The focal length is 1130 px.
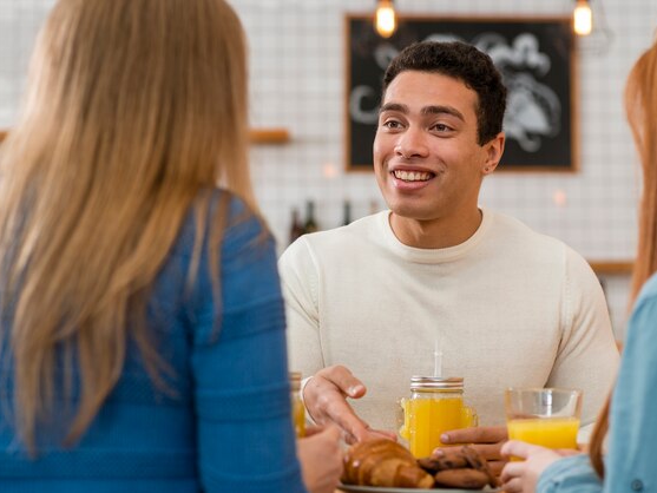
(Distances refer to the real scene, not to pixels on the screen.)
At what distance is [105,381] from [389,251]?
53.0 inches

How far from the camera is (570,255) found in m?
2.44

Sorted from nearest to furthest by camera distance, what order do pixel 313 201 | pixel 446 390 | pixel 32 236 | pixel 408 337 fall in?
1. pixel 32 236
2. pixel 446 390
3. pixel 408 337
4. pixel 313 201

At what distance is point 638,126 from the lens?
1.32 meters

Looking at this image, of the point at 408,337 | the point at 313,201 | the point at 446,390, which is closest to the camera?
the point at 446,390

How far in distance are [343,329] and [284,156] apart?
232 centimetres

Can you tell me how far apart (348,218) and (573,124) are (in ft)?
3.34

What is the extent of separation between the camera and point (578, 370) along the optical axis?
7.55 feet

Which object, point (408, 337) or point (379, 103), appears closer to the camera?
point (408, 337)

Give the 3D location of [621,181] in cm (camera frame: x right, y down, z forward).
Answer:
(121, -27, 466)

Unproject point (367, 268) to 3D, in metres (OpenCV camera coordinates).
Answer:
(0.08, 0.05, 2.43)

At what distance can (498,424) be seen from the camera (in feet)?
7.57

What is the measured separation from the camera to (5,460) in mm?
1183

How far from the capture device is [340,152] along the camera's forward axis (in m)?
4.61

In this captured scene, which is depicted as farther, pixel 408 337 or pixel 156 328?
pixel 408 337

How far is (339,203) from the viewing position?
4.59m

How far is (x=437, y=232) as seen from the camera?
7.87 feet

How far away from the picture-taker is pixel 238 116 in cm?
126

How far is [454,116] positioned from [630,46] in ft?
8.34

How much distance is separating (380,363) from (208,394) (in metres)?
1.18

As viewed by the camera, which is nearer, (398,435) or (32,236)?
(32,236)

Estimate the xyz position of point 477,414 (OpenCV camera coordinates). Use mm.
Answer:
(292, 331, 2211)

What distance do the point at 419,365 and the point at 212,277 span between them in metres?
1.21
